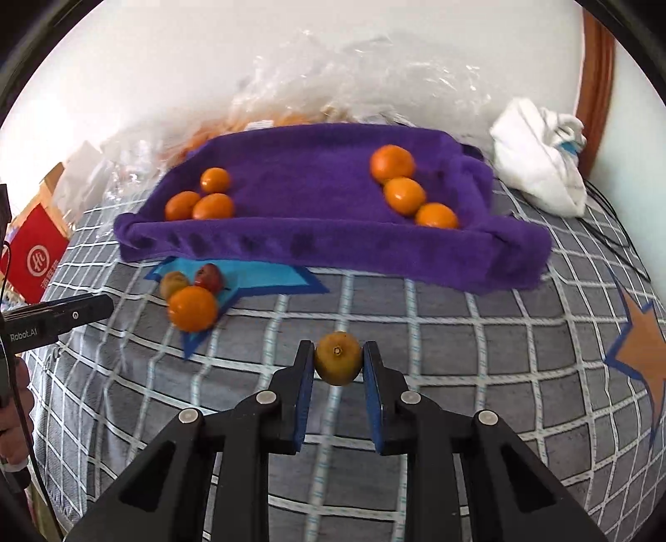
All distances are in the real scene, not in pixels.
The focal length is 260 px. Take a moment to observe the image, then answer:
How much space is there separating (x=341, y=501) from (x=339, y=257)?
5.87 inches

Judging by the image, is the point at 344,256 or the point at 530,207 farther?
the point at 530,207

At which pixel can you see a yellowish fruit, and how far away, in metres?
[174, 284], 0.161 metres

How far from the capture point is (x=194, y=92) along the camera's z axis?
35.0 centimetres

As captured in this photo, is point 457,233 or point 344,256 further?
point 344,256

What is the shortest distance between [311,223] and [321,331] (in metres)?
0.069

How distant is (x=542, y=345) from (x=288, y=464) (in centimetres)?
17.3

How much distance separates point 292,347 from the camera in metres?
0.148

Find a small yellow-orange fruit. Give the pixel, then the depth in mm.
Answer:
[338, 359], 104 mm

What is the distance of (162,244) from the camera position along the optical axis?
0.194 m

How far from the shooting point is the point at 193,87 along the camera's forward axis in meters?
0.341

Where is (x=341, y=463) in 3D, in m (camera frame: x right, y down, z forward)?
(0.002, 0.089, 0.105)

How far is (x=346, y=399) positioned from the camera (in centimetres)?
12.8

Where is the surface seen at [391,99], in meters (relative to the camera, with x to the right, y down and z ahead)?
(0.082, -0.279, 0.311)

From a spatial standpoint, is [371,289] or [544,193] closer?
[371,289]

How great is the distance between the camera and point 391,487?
0.095 metres

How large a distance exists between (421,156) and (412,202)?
125 millimetres

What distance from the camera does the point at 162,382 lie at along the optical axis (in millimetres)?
134

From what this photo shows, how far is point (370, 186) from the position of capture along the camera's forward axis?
233mm
